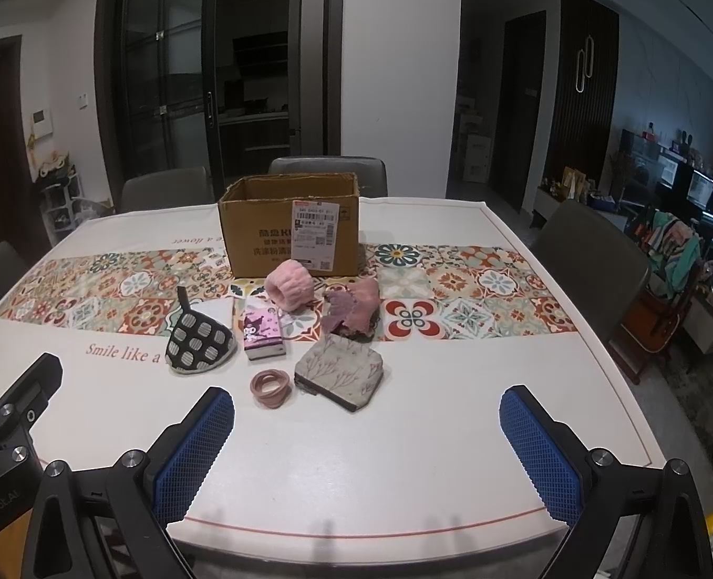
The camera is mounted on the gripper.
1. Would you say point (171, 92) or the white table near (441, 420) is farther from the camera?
point (171, 92)
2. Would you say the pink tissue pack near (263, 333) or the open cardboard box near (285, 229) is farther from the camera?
the open cardboard box
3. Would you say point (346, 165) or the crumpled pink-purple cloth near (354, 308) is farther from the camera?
point (346, 165)
